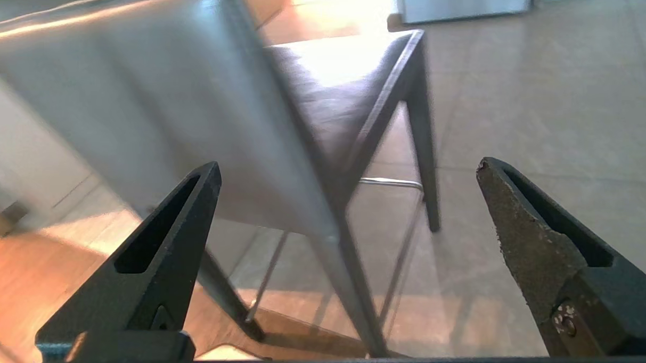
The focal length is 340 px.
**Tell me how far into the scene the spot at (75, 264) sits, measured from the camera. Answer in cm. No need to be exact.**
I'd say 126 cm.

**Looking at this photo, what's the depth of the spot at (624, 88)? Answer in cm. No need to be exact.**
It's roughly 108 cm from the lens.

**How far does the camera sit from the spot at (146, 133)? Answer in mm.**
308 mm or so.

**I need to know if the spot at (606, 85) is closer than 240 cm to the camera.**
Yep.

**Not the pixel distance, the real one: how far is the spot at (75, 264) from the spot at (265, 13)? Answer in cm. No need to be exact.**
Somewhere around 217 cm.

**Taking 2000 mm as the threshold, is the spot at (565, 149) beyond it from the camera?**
Nope.

